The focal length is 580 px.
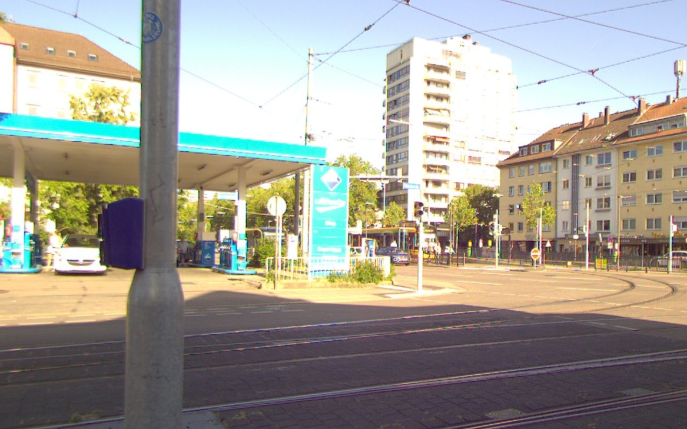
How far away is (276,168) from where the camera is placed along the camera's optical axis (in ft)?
93.6

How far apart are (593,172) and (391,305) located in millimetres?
68020

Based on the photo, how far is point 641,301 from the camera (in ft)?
44.3

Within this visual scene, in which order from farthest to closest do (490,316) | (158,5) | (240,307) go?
1. (240,307)
2. (490,316)
3. (158,5)

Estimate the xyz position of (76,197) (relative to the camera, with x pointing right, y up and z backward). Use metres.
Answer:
(-19.14, 1.10, -44.62)

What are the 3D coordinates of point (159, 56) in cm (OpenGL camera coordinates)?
(-51, 42, -173)

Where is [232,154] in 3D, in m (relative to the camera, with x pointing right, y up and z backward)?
(-4.47, 2.34, -24.54)

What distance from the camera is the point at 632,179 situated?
220 feet

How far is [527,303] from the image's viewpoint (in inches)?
499

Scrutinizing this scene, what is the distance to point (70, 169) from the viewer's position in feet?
105

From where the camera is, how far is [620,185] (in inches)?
2703

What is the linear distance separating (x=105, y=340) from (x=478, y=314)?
6493mm

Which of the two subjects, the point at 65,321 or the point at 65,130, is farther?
the point at 65,130

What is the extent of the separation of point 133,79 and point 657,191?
72278mm

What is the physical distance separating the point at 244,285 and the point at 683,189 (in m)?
59.7

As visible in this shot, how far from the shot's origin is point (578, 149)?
75.2m

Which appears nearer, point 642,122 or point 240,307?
point 240,307

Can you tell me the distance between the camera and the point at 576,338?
8043 mm

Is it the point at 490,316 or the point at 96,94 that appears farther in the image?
the point at 96,94

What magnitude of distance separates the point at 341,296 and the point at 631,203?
62.1 m

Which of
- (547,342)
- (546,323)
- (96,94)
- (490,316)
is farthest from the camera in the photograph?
(96,94)

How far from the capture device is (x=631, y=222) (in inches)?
2632

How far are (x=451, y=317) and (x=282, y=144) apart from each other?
14905 millimetres
